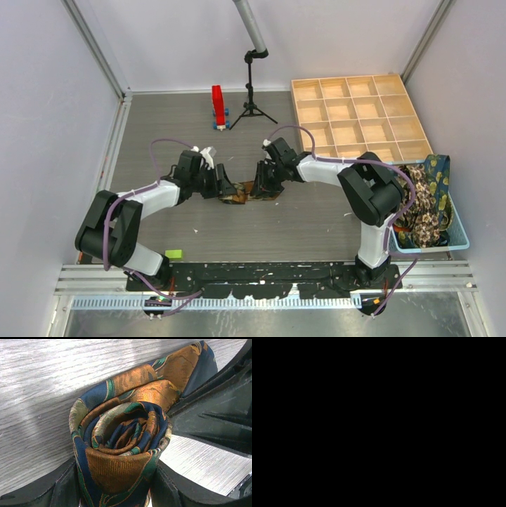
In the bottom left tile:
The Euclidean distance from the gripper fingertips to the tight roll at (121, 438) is 3.0 cm.
